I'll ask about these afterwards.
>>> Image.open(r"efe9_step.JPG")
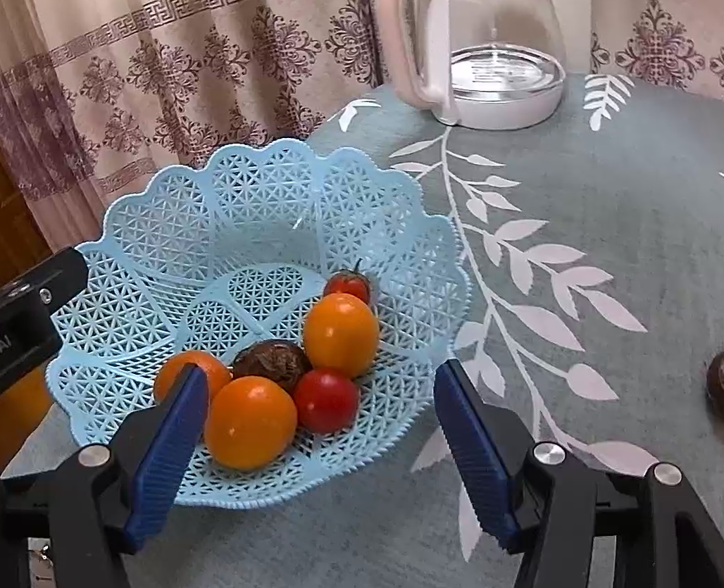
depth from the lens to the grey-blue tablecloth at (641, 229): 0.251 metres.
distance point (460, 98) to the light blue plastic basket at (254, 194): 0.223 metres.
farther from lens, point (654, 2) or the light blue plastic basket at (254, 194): Point (654, 2).
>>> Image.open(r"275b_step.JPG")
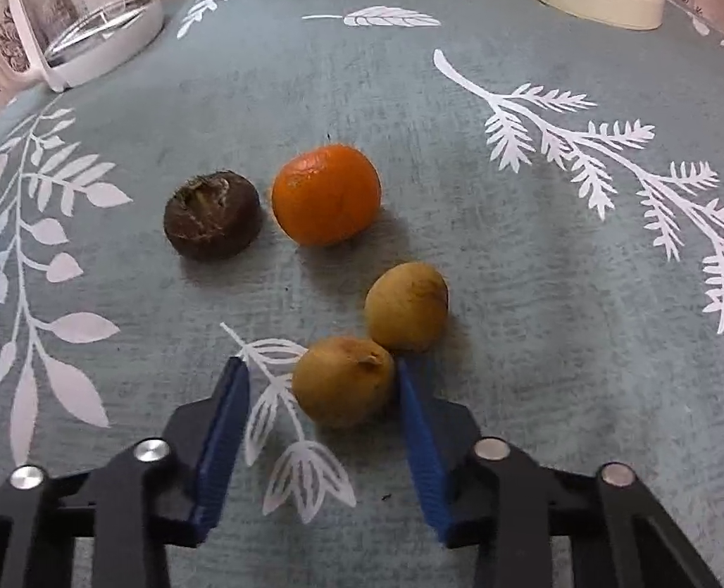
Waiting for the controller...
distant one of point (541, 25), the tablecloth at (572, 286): Point (541, 25).
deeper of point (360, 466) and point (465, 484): Point (360, 466).
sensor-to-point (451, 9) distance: 0.265 metres.
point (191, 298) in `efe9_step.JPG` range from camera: 0.260 metres.
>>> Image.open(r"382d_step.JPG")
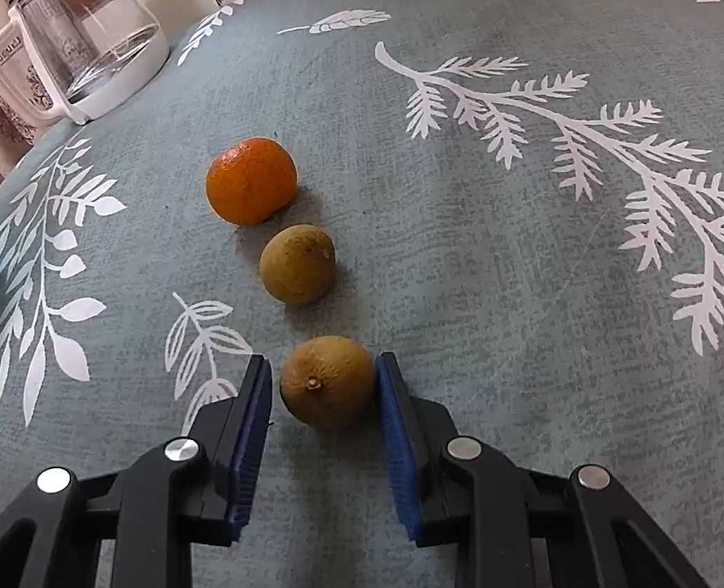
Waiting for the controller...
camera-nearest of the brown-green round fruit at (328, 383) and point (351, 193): The brown-green round fruit at (328, 383).
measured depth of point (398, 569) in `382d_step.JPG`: 0.096 metres.
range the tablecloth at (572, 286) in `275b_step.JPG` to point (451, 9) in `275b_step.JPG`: 0.241 metres.
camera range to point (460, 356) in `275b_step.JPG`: 0.132 metres.
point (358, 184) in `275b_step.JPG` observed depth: 0.146 metres.
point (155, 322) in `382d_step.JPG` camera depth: 0.175 metres.
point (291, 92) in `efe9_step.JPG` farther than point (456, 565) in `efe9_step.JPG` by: 0.504 metres.
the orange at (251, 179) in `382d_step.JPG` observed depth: 0.167 metres.
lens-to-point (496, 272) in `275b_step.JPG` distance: 0.146 metres.
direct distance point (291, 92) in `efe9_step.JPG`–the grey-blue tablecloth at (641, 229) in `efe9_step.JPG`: 0.583 metres.
